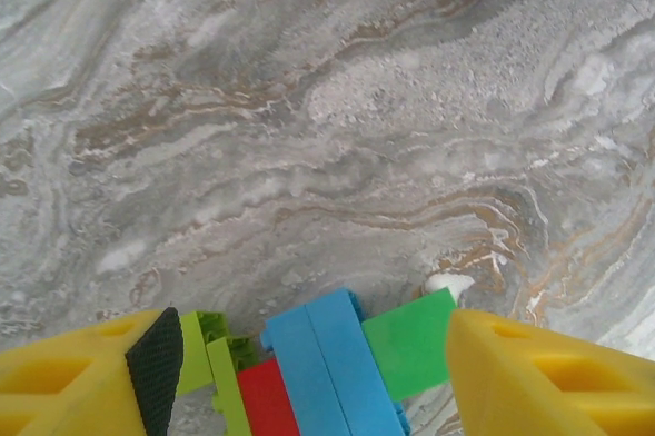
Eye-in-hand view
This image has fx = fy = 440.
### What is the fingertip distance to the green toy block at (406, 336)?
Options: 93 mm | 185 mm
93 mm

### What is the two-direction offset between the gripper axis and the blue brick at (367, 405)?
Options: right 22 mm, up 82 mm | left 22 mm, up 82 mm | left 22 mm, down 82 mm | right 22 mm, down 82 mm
right 22 mm, down 82 mm

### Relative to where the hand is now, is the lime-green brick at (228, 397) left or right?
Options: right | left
left

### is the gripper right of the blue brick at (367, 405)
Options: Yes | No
No

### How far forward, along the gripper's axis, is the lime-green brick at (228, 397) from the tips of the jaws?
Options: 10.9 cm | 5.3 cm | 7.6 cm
5.3 cm

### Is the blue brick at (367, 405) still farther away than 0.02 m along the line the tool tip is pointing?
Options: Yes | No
Yes

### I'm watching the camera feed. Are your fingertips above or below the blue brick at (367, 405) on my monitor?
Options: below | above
above

